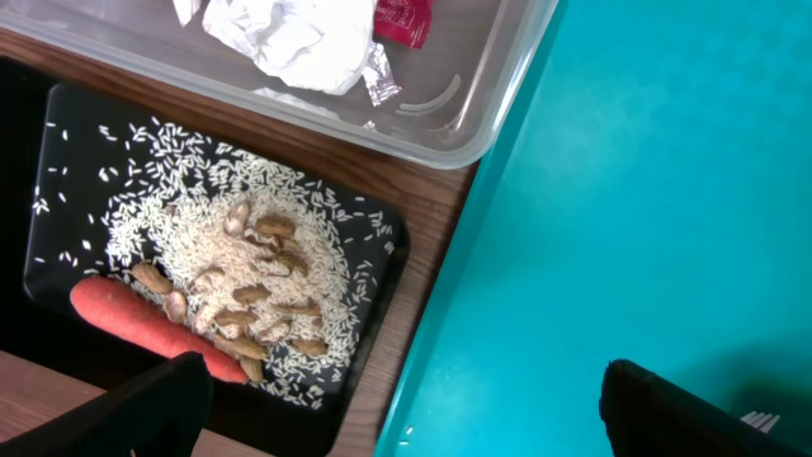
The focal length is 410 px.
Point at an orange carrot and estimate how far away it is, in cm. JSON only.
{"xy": [108, 305], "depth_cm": 27.8}
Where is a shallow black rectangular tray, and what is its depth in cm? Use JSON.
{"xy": [46, 335], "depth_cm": 29.9}
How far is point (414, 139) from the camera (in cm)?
25.0
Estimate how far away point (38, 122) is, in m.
0.273
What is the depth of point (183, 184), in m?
0.274
